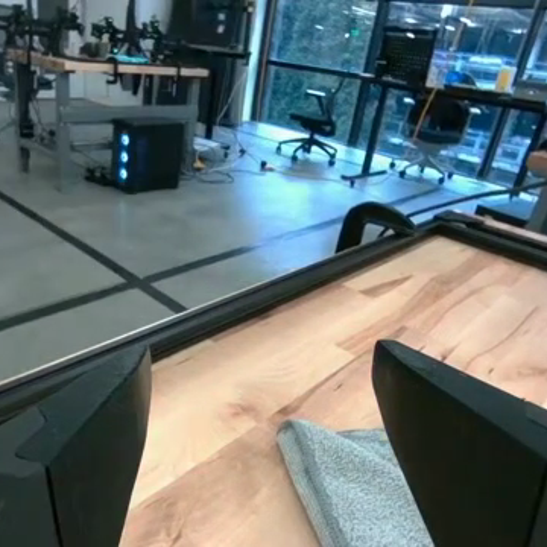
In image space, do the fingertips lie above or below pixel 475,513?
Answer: above
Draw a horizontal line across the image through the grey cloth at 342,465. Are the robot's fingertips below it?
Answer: no
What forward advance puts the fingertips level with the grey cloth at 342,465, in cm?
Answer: 12.9
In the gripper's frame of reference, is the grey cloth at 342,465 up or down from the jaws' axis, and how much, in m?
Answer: 0.139 down
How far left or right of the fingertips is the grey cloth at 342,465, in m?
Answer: 0.062 right
